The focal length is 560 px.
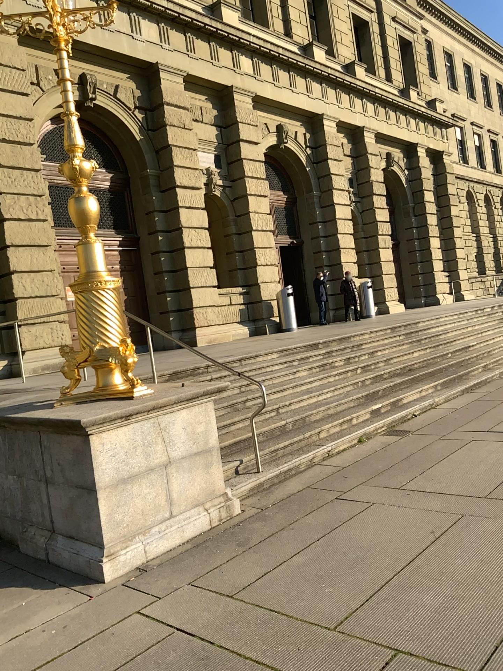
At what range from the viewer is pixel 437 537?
373cm

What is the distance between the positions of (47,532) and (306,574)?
7.17 ft

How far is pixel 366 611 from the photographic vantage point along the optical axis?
9.66 feet

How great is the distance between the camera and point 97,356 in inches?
183

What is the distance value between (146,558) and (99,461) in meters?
0.83

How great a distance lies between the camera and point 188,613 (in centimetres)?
320

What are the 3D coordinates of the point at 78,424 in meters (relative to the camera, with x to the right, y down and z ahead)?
(-1.23, 0.69, 4.01)

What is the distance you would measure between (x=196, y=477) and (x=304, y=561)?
4.13 feet

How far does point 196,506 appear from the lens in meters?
4.56

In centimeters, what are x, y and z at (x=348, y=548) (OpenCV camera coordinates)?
(66, 148, 376)

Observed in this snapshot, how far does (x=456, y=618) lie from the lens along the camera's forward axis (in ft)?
9.07

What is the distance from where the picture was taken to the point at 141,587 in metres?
3.67

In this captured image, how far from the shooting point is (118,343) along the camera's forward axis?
15.1ft

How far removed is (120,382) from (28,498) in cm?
117

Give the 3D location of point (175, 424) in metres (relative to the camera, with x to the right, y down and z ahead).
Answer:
(-0.60, 0.77, 4.45)

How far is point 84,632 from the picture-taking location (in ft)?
10.4
